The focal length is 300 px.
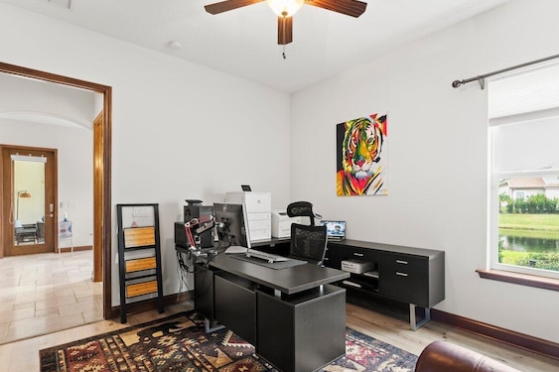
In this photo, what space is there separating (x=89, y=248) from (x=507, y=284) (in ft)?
25.8

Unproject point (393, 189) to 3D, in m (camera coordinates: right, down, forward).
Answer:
(1.31, 0.05, 3.39)

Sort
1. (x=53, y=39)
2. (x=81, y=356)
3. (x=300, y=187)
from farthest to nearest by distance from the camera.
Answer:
1. (x=300, y=187)
2. (x=53, y=39)
3. (x=81, y=356)

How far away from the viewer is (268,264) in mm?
2346

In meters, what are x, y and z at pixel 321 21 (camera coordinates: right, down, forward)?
(0.40, -1.56, 2.88)

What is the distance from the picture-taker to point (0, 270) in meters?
5.05

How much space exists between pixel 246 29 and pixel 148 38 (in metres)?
1.09

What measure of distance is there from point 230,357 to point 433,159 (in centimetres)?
267

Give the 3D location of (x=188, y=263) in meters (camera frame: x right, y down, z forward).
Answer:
(-1.12, 0.95, 3.62)

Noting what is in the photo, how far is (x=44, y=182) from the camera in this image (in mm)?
6600

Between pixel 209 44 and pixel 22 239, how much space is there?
6186 millimetres

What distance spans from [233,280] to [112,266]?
1.50 m

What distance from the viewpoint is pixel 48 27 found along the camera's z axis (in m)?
2.86

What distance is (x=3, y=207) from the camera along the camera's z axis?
604cm

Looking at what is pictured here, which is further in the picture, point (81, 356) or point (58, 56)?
point (58, 56)

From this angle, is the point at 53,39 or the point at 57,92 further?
the point at 57,92

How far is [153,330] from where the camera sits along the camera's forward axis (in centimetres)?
279

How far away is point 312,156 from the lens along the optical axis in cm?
444

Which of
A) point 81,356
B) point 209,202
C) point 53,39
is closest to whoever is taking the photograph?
point 81,356

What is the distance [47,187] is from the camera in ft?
21.7

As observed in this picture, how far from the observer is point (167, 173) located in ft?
11.6

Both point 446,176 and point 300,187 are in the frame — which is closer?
point 446,176

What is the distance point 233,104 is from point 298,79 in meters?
1.00
